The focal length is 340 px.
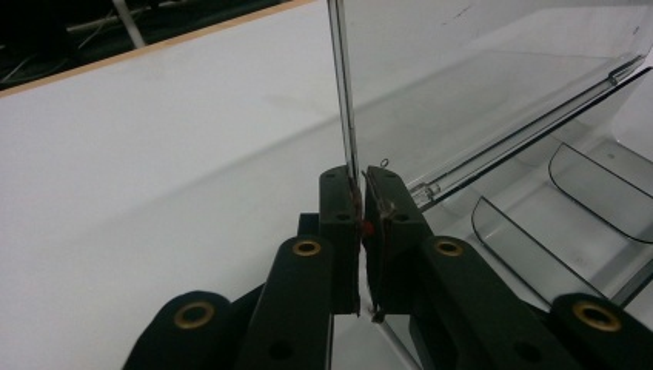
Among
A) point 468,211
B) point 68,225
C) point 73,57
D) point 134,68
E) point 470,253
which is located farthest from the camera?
point 73,57

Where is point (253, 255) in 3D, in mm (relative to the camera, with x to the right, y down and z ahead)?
(-35, 34, 161)

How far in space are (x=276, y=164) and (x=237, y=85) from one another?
9.0 centimetres

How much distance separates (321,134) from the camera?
214mm

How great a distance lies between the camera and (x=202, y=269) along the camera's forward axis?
0.157 m

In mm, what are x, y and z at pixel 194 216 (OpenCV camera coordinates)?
(-70, 16, 177)

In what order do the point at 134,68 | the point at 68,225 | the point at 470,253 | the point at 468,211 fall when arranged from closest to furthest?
the point at 470,253
the point at 468,211
the point at 68,225
the point at 134,68

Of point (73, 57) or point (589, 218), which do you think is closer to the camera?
point (589, 218)

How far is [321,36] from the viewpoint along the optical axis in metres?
0.295

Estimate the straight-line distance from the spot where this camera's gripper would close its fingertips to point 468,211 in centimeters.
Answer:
6.8

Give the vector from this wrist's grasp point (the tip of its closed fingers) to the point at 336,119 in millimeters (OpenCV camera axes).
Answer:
(-3, -51, 109)

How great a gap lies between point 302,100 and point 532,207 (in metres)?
0.156

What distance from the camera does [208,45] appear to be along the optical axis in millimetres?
290

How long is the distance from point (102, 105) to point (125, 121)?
0.030m

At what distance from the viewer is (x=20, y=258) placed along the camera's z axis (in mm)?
165

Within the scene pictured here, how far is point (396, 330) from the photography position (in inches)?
5.35

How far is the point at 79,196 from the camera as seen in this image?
18.8cm

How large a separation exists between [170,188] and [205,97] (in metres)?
0.084

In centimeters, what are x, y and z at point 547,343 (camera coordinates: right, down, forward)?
(3.3, 2.3, 4.9)

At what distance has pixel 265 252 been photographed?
0.162 meters

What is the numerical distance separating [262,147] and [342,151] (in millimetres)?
50

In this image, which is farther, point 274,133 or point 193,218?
point 274,133

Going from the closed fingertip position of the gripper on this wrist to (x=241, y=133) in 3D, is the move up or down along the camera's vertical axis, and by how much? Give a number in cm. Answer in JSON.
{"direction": "up", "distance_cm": 4.1}

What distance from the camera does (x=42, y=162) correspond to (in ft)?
0.678

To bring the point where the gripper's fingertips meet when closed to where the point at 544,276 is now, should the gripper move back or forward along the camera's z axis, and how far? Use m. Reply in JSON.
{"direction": "forward", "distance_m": 0.026}

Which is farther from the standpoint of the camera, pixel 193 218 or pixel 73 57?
pixel 73 57

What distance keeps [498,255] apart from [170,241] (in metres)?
0.158
